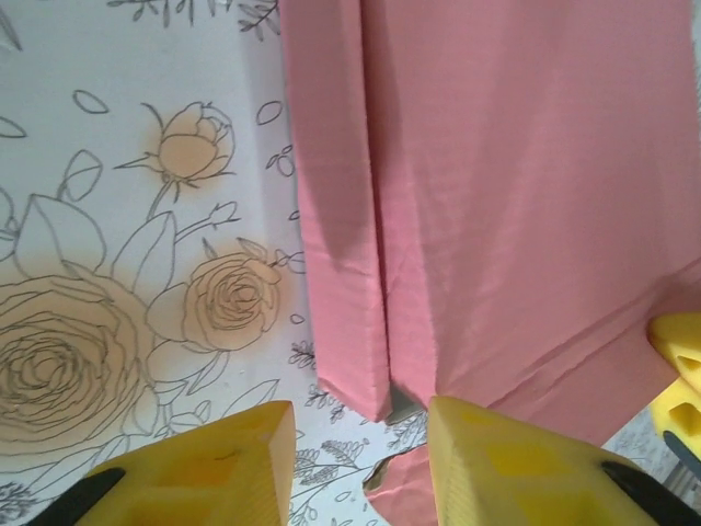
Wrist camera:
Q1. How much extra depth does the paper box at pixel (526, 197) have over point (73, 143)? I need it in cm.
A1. 3.4cm

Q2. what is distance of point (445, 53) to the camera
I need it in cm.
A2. 10.3cm

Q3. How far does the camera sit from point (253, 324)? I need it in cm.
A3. 11.6cm

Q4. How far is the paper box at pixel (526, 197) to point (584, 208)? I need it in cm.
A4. 3.1cm

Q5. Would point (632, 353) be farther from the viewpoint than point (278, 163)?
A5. yes

